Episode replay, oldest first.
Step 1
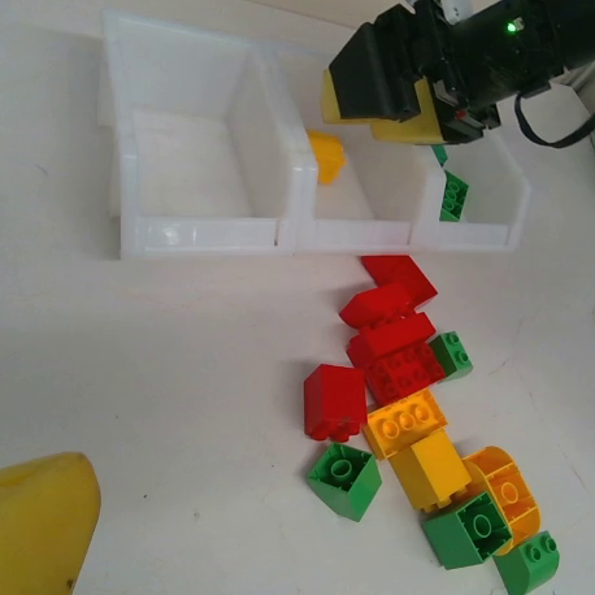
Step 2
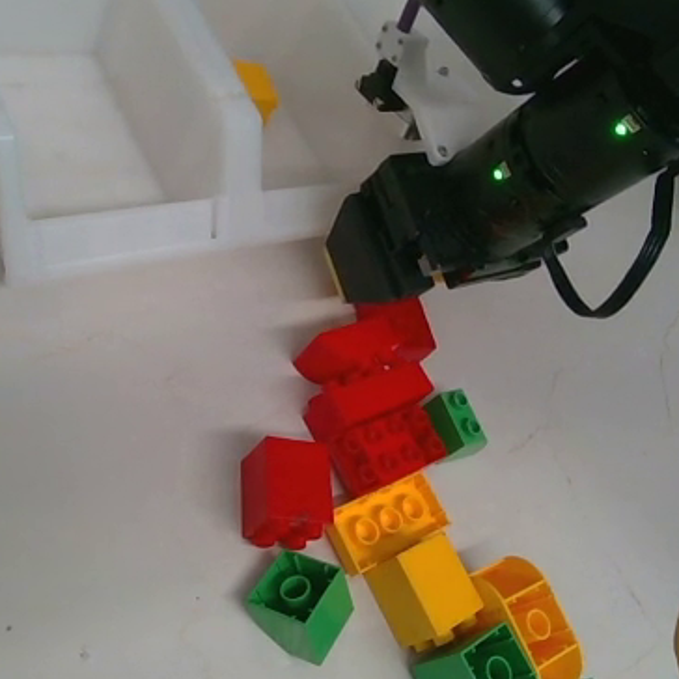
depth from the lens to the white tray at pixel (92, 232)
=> About 13.0 inches
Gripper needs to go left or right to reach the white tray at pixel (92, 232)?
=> Left
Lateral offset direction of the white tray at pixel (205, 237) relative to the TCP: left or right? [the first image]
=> Left
